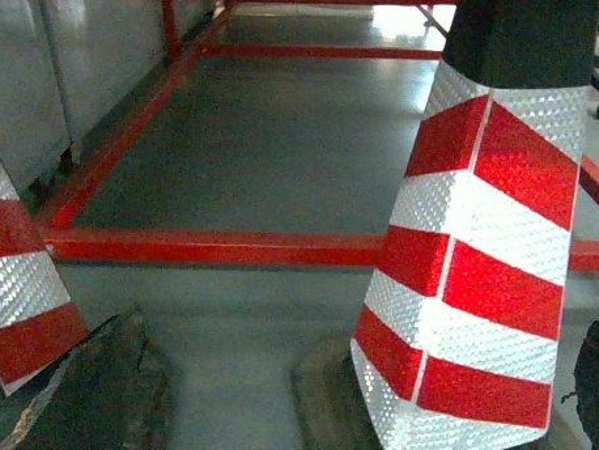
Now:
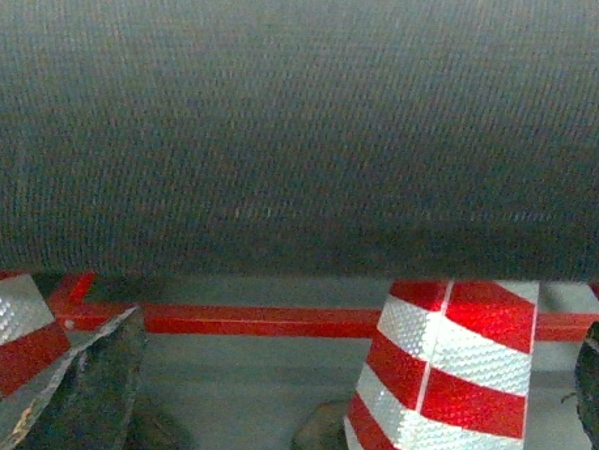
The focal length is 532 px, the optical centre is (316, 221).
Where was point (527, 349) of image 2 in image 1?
[567, 227]
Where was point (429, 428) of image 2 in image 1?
[452, 318]
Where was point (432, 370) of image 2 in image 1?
[457, 244]
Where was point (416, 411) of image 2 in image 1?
[437, 297]
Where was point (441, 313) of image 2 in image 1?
[468, 170]
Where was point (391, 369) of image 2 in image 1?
[407, 258]
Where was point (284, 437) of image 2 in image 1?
[283, 369]
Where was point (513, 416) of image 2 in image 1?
[548, 311]
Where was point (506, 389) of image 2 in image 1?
[542, 273]
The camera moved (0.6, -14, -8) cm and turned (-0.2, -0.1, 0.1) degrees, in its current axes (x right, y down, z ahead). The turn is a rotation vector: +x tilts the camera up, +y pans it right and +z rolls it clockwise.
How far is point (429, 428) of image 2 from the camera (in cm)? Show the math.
In image 1: (452, 318)
Lens distortion: small
Corrected for the turn = (452, 318) rotated by (0.2, 0.1, -0.1) degrees = (453, 316)
Disparity in y = 316 − 428 = -112 px
Pixels from centre = 316 − 221 = 95 px
Depth = (focal length × move down − pixels from centre × move ahead) ÷ disparity = (532 × (-14) − 95 × (-8)) ÷ (-112) = (-7448 − (-760)) ÷ (-112) = -6688 ÷ (-112) = 59.7 cm
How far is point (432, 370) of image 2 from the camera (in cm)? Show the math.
In image 1: (457, 244)
Lens distortion: small
Corrected for the turn = (457, 244) rotated by (0.2, 0.1, -0.1) degrees = (458, 242)
Disparity in y = 242 − 370 = -128 px
Pixels from centre = 242 − 221 = 21 px
Depth = (focal length × move down − pixels from centre × move ahead) ÷ disparity = (532 × (-14) − 21 × (-8)) ÷ (-128) = (-7448 − (-168)) ÷ (-128) = -7280 ÷ (-128) = 56.9 cm
